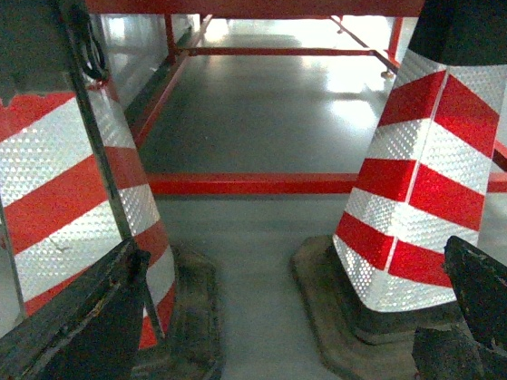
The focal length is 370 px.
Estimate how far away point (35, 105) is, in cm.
40.0
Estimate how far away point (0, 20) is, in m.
0.365
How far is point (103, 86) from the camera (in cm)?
45.0
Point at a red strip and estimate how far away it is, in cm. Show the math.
Position in the image: (73, 193)
Opposite edges: (42, 186), (65, 224)
Span in the image = √((65 - 42)² + (224 - 186)²) = 44 px
Real span ≈ 5.5 cm
Distance = focal length × real span / span in the image = 370 × 5.5 / 44 = 46.2 cm
